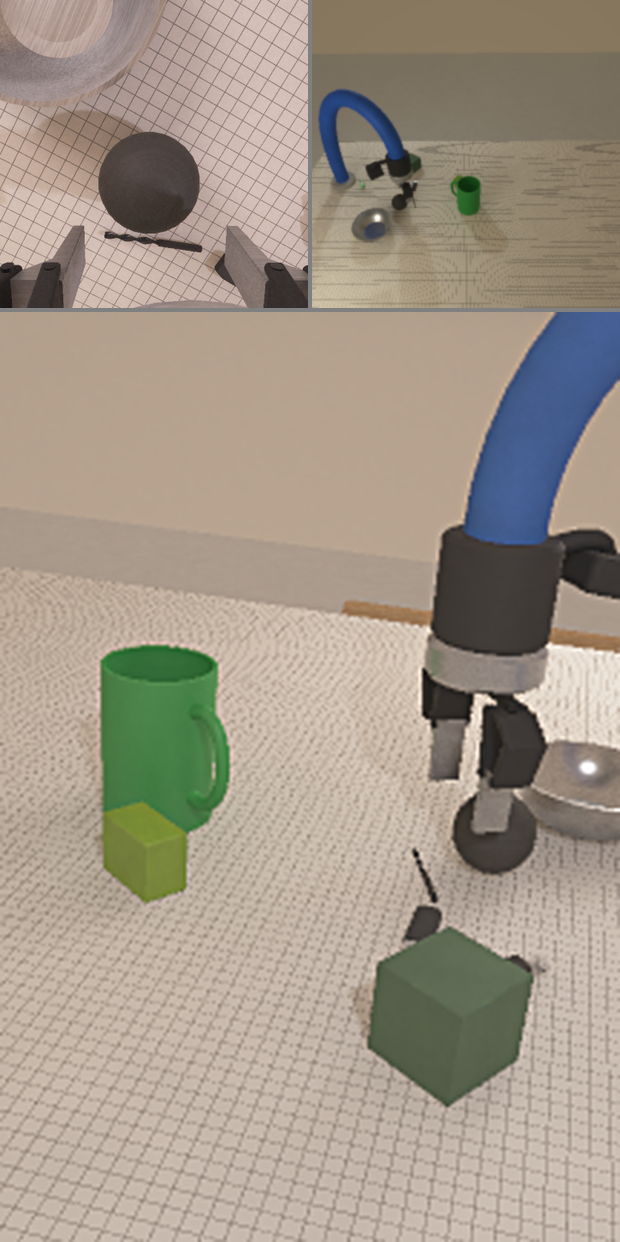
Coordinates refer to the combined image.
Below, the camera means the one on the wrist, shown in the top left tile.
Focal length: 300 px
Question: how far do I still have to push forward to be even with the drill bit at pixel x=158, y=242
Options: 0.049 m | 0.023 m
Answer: 0.049 m

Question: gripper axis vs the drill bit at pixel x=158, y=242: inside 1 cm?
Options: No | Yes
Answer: No

